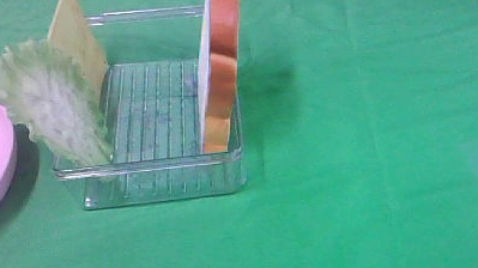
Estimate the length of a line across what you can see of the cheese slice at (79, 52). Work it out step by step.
True size ~ 8.0 cm
Opposite edges: (56, 9), (100, 90)
Size in the image = sqrt((100 - 56)**2 + (90 - 9)**2) = 92 px
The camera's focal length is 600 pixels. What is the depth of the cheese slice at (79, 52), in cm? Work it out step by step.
Depth = focal length * true size / size in the image = 600 * 8.0 / 92 = 52.2 cm
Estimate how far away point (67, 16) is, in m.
0.488
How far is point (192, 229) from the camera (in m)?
0.438
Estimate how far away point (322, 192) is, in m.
0.460
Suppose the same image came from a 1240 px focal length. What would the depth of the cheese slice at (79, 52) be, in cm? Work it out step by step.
Depth = focal length * true size / size in the image = 1240 * 8.0 / 92 = 107.8 cm
